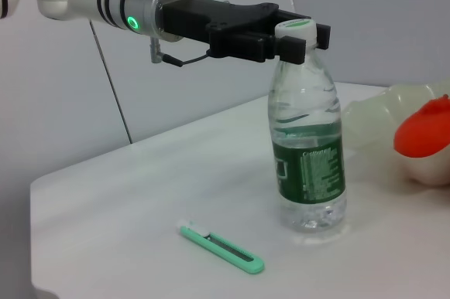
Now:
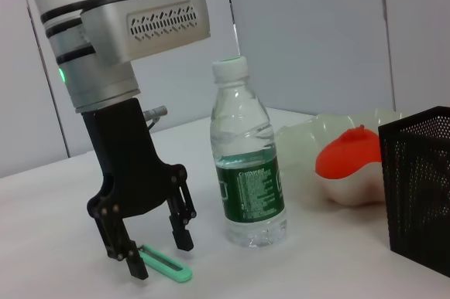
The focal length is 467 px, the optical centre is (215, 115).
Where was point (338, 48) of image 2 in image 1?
[411, 11]
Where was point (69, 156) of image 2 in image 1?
[131, 142]
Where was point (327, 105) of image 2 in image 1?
[400, 75]
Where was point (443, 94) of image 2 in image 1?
out of view
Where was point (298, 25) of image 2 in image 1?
out of view
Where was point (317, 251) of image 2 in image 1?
[399, 239]
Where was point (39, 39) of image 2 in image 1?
[93, 26]
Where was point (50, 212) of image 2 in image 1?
[112, 199]
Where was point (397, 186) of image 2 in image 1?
out of view
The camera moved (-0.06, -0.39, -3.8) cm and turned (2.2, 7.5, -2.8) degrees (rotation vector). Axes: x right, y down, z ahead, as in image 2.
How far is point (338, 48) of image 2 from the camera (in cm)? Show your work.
Match in image 1: (411, 11)
Lens distortion: small
With the camera's turn undone = (411, 11) rotated by (-2.2, -7.5, 2.8) degrees = (345, 42)
Disparity in x = 345 - 338 = 7 px, too small to triangulate
Depth by eye: about 77.0 cm
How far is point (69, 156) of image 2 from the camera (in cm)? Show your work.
Match in image 1: (131, 142)
Lens distortion: small
With the camera's turn undone = (131, 142) rotated by (-2.2, -7.5, 2.8) degrees = (64, 155)
Disparity in x = 64 - 69 = -5 px, too small to triangulate
Depth by eye: about 89.9 cm
